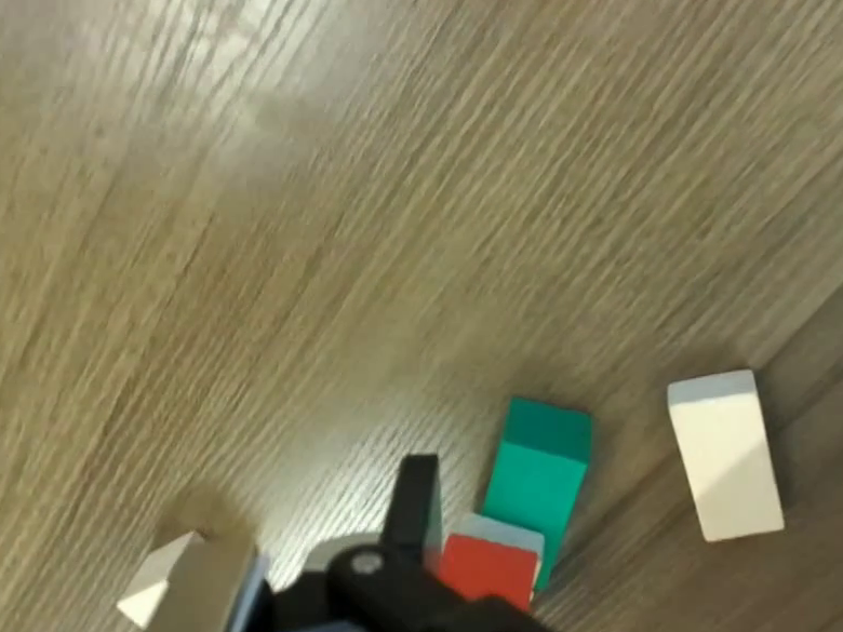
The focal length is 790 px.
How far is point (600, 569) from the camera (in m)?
0.324
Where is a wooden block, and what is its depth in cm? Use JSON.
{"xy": [730, 465], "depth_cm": 27.2}
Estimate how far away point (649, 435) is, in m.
0.288
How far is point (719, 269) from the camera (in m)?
0.252
